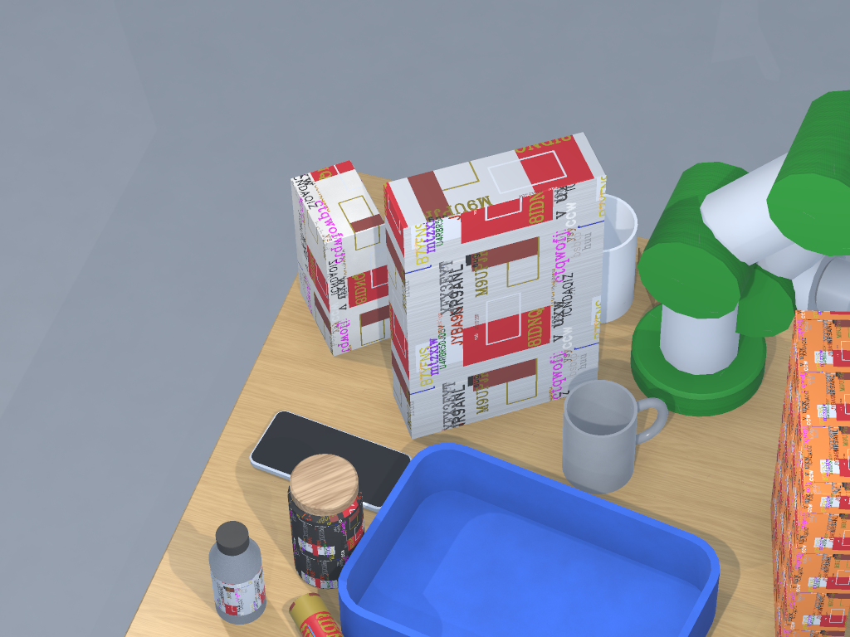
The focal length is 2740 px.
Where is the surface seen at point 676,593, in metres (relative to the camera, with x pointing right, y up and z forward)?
(0.236, -0.258, 2.573)

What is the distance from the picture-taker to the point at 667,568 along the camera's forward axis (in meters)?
2.581

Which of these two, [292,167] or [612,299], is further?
[292,167]

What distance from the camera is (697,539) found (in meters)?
2.532

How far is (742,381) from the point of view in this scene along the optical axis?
2694 millimetres

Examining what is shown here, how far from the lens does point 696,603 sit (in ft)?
8.157

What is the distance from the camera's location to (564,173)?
2.498m

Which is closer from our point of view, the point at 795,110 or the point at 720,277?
the point at 720,277

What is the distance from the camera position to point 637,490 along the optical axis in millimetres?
2654

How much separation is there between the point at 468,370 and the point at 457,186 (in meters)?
0.231

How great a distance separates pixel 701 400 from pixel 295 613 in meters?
0.459

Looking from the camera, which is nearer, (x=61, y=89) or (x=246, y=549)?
(x=246, y=549)

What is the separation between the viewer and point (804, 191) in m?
2.420

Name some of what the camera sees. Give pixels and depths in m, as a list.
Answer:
- box (495, 283): 2.560 m
- phone (317, 438): 2.693 m

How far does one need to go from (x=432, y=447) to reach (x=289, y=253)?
3.768ft

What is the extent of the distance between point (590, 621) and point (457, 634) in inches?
4.90

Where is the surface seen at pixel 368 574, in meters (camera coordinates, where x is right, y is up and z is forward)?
(-0.053, -0.240, 2.571)

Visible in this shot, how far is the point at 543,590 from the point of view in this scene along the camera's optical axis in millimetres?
2578
